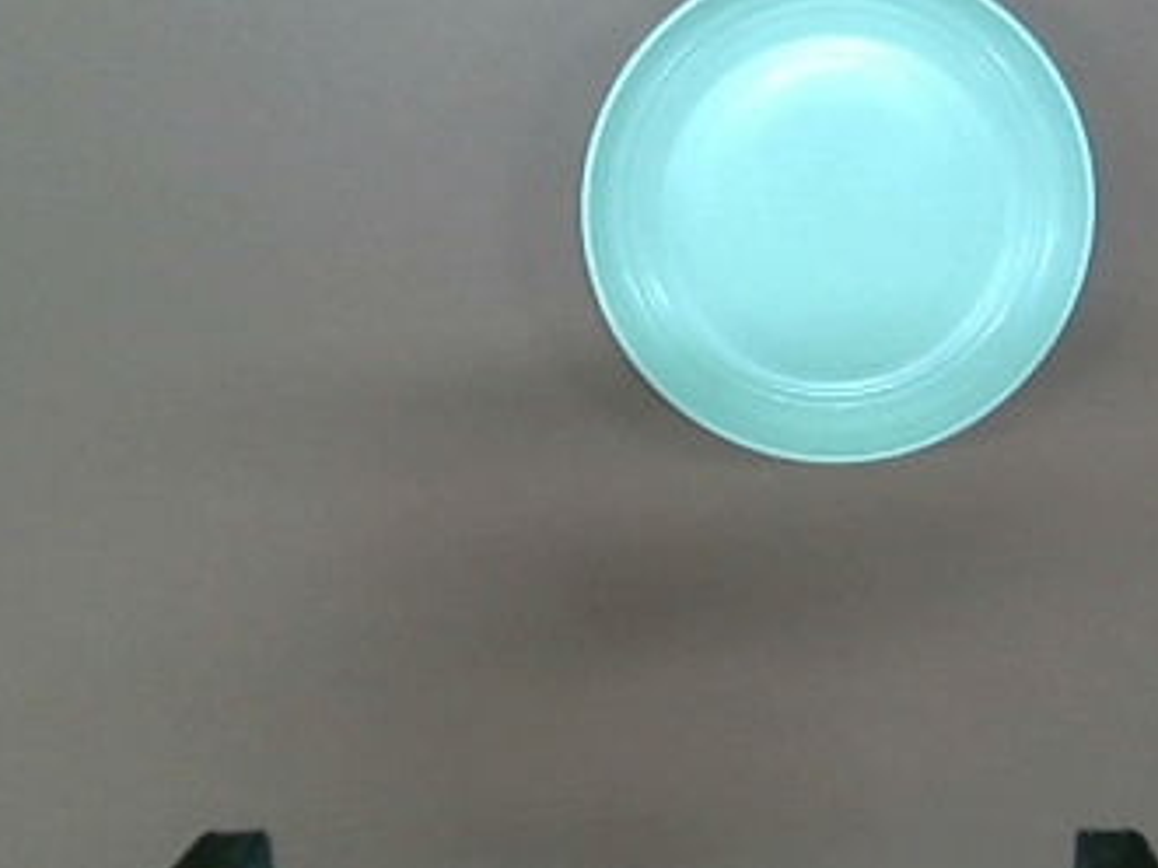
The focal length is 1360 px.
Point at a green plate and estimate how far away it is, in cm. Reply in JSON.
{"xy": [841, 166], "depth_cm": 53.8}
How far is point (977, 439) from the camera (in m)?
0.569
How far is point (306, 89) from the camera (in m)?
0.530
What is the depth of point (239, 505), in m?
0.563
